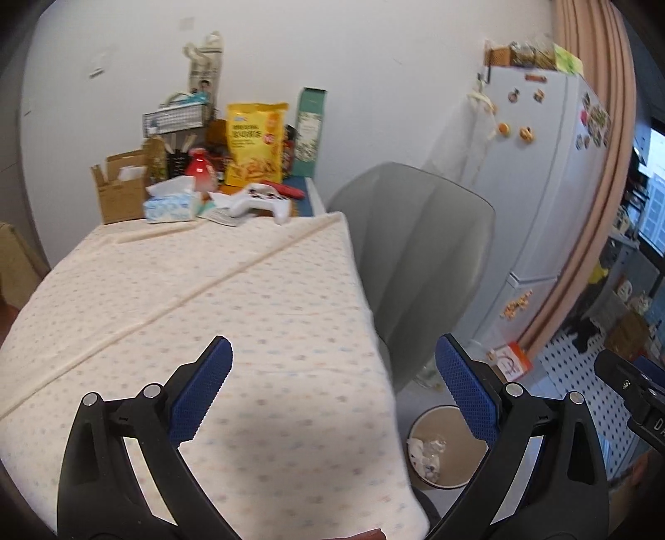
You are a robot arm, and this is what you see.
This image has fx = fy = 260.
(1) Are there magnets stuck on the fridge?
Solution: Yes, there are several small magnets on the fridge.
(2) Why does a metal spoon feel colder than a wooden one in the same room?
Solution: Metal conducts heat away from your hand faster than wood does, so it feels colder even at the same temperature.
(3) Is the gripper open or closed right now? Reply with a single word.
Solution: Open
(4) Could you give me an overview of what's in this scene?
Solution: A table covered with a pale, patterned cloth fills much of the view, with a tissue box, a yellow packet, a white game controller and other items gathered at its far end. A grey chair stands beside it, with a waste bin on the floor and a light-coloured fridge decorated with magnets behind. Black gripper fingers with blue pads reach in from the bottom.
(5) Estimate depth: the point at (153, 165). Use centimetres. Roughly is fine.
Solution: 62 cm
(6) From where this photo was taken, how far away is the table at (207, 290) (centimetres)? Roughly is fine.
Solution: 37 cm
